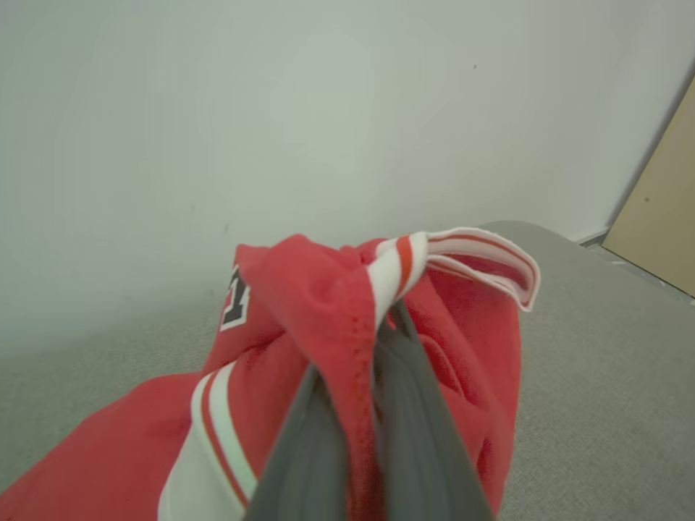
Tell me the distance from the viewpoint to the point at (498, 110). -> Looking through the camera, the point at (498, 110) is about 58.8 cm away.
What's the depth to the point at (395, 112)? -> From where the picture was taken, the point at (395, 112) is about 48.8 cm away.
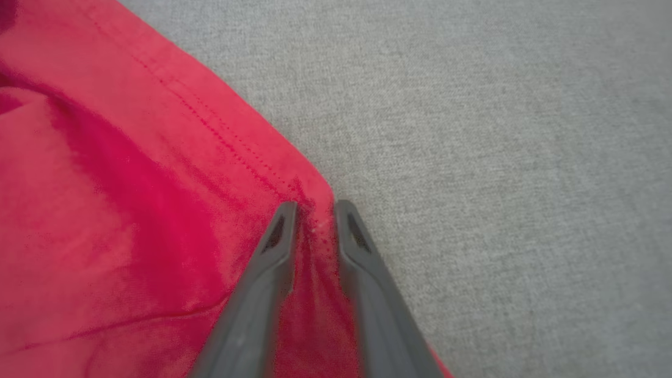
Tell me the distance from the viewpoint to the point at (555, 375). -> Looking through the camera, the point at (555, 375) is about 8.6 cm away.
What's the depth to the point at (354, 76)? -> From where the picture was taken, the point at (354, 76) is about 13.0 cm away.
